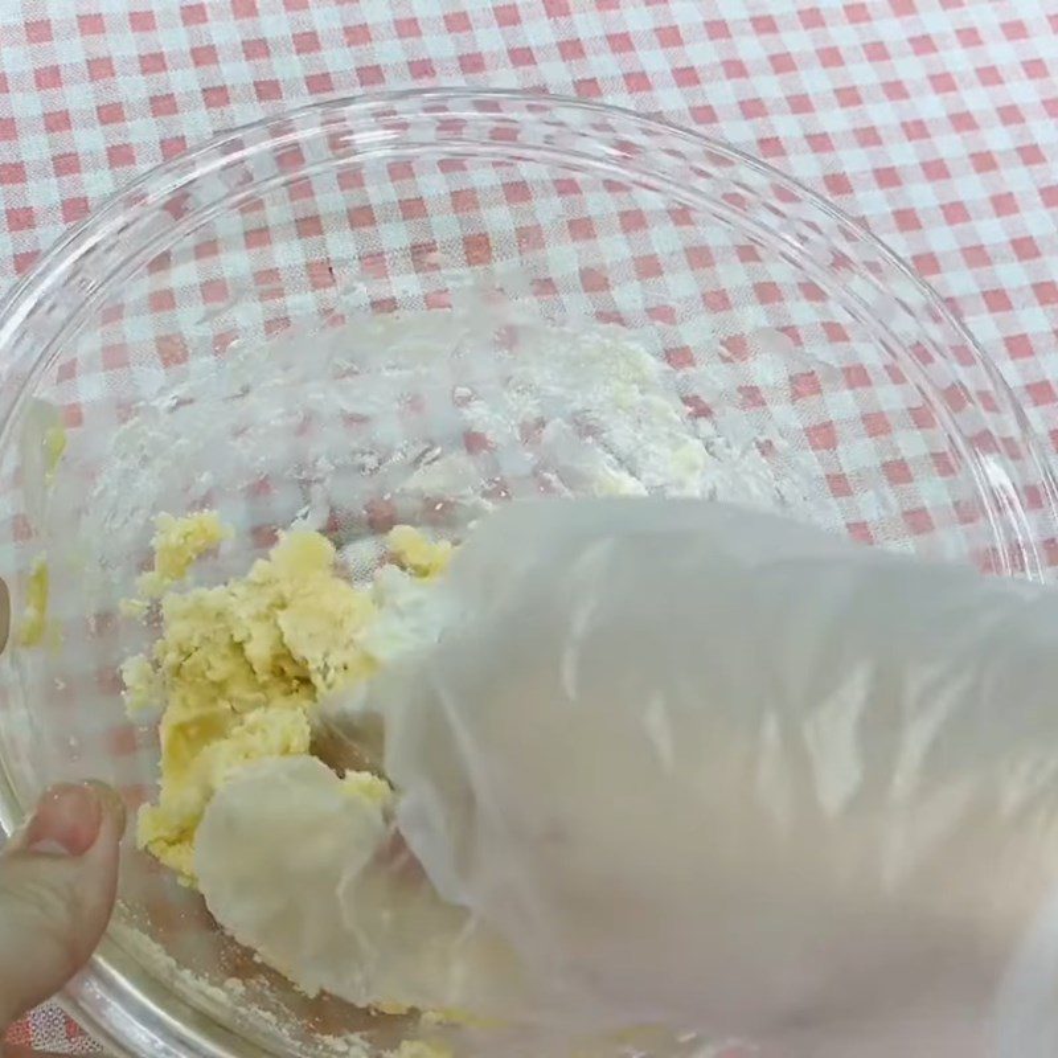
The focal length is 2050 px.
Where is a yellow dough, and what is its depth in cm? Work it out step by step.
Pixel: (246, 665)
Edges: (138, 843), (323, 538)
Span in pixels = sqrt((323 - 138)**2 + (843 - 538)**2) = 357 px
Actual span ~ 7.0 cm
Depth = focal length * actual span / span in pixels = 2050 * 7.0 / 357 = 40.2 cm
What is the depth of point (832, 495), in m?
0.43
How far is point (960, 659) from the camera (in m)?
0.32
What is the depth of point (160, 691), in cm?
40.7
